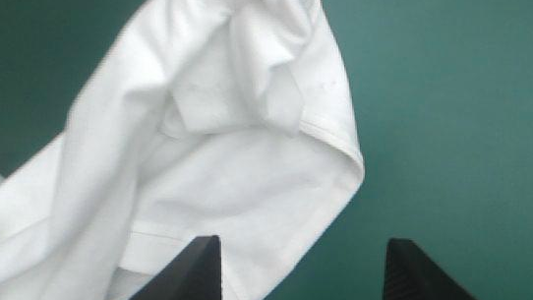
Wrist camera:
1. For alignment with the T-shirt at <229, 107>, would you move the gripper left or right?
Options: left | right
left
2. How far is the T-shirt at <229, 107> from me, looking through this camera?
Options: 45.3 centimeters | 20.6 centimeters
20.6 centimeters
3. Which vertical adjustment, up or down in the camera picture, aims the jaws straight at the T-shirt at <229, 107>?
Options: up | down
up
